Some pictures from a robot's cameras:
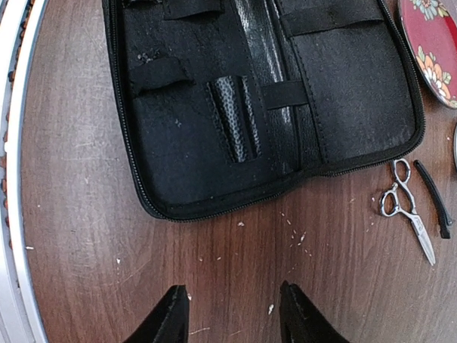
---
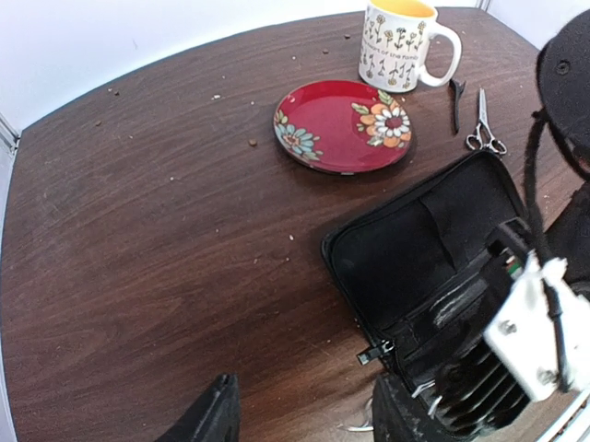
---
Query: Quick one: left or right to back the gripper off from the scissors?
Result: Left
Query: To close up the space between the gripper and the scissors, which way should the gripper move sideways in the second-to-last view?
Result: Right
